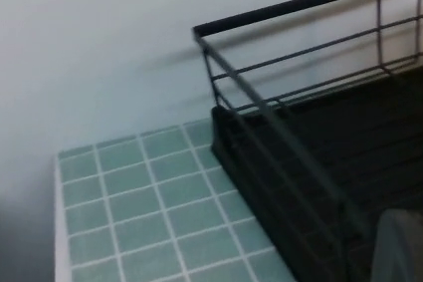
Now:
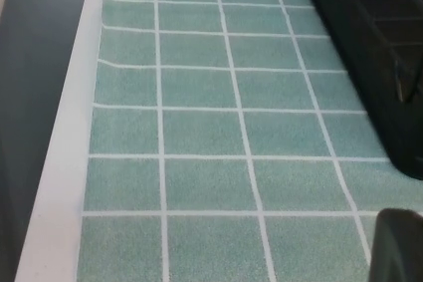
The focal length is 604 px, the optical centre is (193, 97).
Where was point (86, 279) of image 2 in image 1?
out of view
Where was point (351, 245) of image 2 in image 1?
out of view
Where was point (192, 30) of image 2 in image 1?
[156, 278]
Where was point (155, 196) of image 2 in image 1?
out of view
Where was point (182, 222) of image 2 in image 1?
out of view
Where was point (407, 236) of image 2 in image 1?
on the gripper
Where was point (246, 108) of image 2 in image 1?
out of view
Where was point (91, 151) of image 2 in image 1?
out of view
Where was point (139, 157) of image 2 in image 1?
out of view
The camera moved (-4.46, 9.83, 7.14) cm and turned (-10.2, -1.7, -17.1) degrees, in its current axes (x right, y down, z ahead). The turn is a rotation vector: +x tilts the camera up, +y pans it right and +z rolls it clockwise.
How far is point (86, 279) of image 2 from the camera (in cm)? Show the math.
In image 1: out of view, so can't triangulate
Depth by eye: about 29.0 cm
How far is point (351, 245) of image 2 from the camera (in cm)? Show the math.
In image 1: out of view, so can't triangulate
Depth by eye: about 31.3 cm
